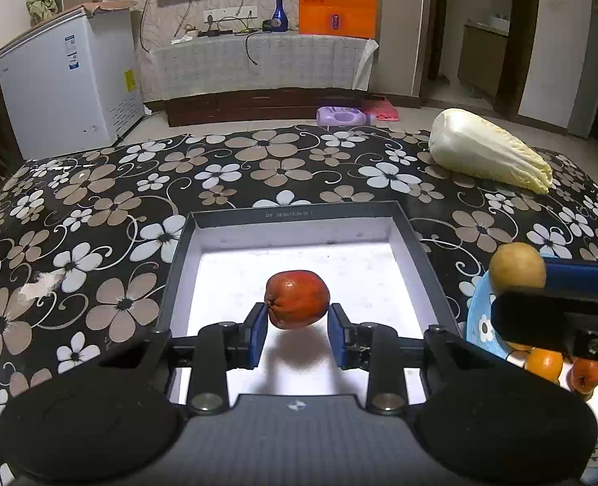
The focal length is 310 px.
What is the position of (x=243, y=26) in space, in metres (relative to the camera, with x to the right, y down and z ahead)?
(-0.349, -1.355, 1.545)

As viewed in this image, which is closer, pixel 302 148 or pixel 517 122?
pixel 302 148

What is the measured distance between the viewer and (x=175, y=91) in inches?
57.82

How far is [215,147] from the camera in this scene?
412 mm

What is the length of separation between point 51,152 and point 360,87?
6.252 feet

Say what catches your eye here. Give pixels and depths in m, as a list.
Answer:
- grey box (177, 261): 0.198 m

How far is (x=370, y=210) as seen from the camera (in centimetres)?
24.3

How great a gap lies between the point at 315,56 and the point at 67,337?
161.3 cm

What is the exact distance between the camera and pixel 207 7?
144.2cm

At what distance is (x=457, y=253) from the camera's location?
26.0 centimetres

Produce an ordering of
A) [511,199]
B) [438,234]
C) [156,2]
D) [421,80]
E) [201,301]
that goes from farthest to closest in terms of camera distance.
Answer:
[421,80], [156,2], [511,199], [438,234], [201,301]

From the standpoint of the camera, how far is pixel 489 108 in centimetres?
223.5

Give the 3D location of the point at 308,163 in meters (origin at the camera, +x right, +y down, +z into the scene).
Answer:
(0.011, -0.100, 0.375)

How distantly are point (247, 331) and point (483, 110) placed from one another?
287.1 centimetres

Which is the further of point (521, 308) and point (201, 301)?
point (201, 301)

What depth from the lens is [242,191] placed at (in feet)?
1.083

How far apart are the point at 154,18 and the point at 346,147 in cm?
195.9

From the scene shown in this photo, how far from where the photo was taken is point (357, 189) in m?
0.334
